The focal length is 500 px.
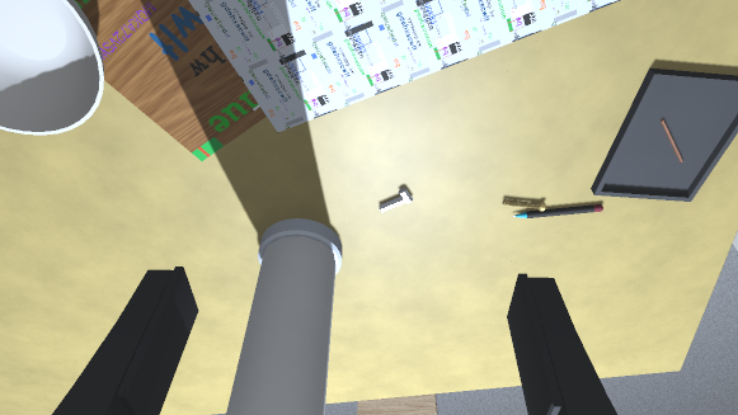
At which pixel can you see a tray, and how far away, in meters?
(691,125), 0.440 meters

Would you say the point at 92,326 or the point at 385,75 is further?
the point at 92,326

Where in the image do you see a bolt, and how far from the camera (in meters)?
[525, 204], 0.502 meters

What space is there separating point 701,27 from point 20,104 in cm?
54.1

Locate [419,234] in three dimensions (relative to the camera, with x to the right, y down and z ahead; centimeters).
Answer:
(5.5, 2.9, 54.1)

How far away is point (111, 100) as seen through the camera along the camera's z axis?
0.44 m

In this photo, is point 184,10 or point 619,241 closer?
point 184,10

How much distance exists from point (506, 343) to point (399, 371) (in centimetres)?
16.1

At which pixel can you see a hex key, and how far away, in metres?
(396, 201), 0.501 metres

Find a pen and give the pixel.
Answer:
[560,211]

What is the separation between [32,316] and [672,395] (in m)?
2.68

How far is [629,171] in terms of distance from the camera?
47.6 centimetres

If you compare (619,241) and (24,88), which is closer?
(24,88)

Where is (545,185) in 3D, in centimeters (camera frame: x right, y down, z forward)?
(17.5, -2.1, 49.3)

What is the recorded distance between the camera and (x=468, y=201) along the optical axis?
50.8cm

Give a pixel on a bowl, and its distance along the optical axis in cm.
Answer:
[33, 59], 40.8 cm

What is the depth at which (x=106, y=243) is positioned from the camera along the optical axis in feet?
1.83

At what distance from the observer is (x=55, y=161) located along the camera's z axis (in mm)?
482

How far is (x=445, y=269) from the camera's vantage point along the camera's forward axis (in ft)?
1.90

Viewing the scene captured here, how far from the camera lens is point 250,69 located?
414 mm

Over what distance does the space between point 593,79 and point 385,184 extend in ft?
0.68

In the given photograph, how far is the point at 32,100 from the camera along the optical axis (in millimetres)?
413
